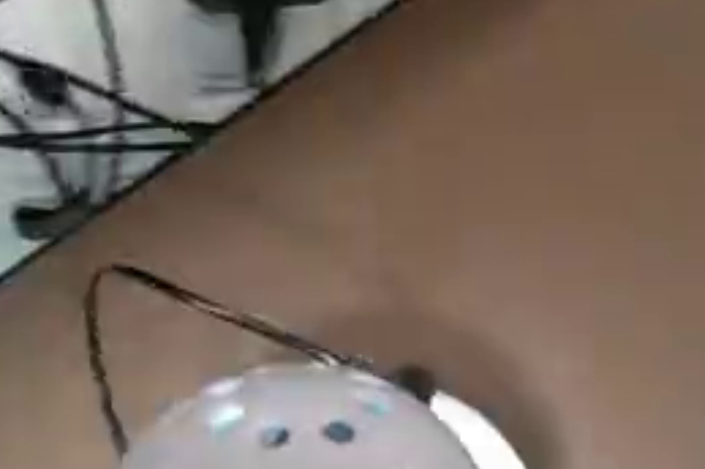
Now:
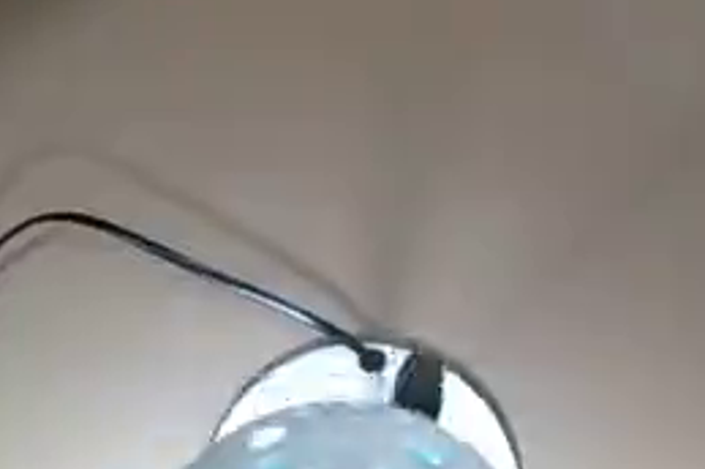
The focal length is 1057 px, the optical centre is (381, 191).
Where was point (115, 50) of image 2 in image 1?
[432, 145]
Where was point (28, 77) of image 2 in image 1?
[361, 164]
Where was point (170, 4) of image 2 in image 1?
[476, 108]
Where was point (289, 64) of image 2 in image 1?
[577, 161]
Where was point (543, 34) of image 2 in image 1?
out of view
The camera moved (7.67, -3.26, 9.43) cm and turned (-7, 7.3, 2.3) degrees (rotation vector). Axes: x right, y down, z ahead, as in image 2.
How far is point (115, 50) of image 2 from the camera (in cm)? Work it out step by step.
Same point in image 1: (432, 145)
Lens distortion: small
Corrected for the turn = (432, 145) rotated by (7, -7.3, -2.3) degrees = (292, 15)
Disparity in x = 292 − 115 = 177 px
Pixels from centre = 292 − 381 = -89 px
Depth = (focal length × move right − pixels from centre × move ahead) / disparity = (1057 × 7.67 − (-89) × 9.43) / 177 = (8107.19 − (-839.27)) / 177 = 8946.46 / 177 = 50.5 cm
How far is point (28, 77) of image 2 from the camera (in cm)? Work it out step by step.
Same point in image 1: (361, 164)
Lens distortion: small
Corrected for the turn = (361, 164) rotated by (7, -7.3, -2.3) degrees = (220, 36)
Disparity in x = 220 − 28 = 192 px
Pixels from centre = 220 − 381 = -161 px
Depth = (focal length × move right − pixels from centre × move ahead) / disparity = (1057 × 7.67 − (-161) × 9.43) / 192 = (8107.19 − (-1518.23)) / 192 = 9625.42 / 192 = 50.1 cm
